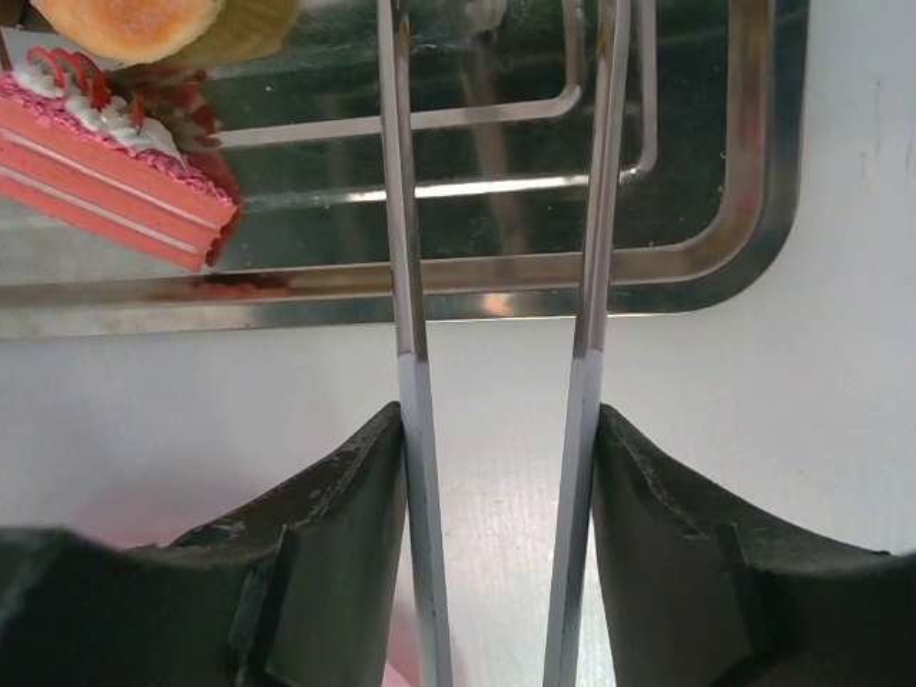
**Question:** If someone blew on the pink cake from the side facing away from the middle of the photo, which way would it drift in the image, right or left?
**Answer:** Right

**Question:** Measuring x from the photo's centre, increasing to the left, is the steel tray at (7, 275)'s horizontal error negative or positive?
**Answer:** Positive

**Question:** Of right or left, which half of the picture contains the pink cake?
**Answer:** Left

